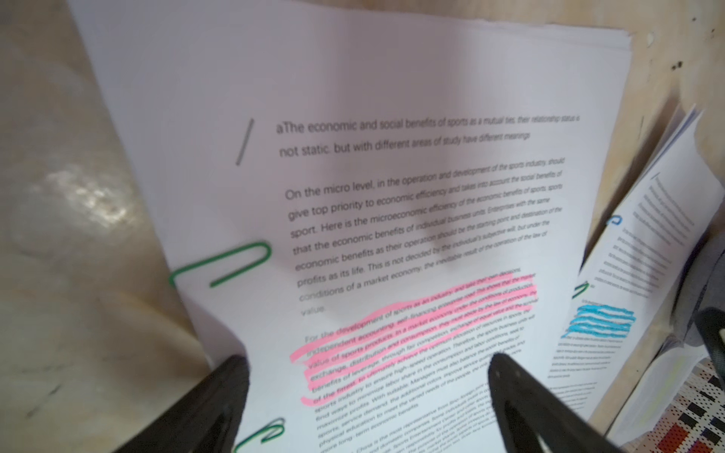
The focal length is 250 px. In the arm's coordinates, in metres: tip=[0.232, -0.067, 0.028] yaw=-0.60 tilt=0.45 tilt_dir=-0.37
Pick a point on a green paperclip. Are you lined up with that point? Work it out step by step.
Green paperclip: pixel (192, 266)
Where the gripper would land: (346, 328)
Offset right in the picture ~ -0.049 m
Offset up in the picture ~ 0.042 m
Picture right, in the arm's axes = (cos(yaw), sin(yaw)) = (cos(-0.60), sin(-0.60)) = (0.825, -0.565)
Picture up, in the arm's axes = (-sin(yaw), cos(yaw)) = (0.565, 0.825)
Move = offset right * picture right + offset up * picture up = -0.049 * (0.825, -0.565) + 0.042 * (0.565, 0.825) = (-0.017, 0.062) m
Goal = tip + move = (0.232, -0.067) + (-0.017, 0.062) = (0.215, -0.005) m
Distance to move = sqrt((-0.017)**2 + 0.062**2) = 0.064 m
Lined up (within 0.02 m)? 0.064 >= 0.02, so no
